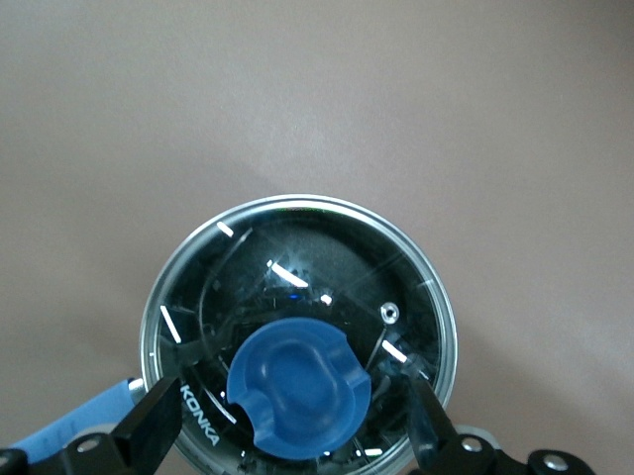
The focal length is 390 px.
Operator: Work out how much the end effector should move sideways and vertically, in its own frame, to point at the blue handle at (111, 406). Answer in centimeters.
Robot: The gripper should go 10.7cm to the left and 3.5cm down.
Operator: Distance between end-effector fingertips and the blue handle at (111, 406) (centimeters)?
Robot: 12.2cm, roughly.
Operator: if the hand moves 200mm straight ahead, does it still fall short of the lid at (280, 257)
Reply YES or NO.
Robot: NO.
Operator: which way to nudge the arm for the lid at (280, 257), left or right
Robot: Left, that's it.
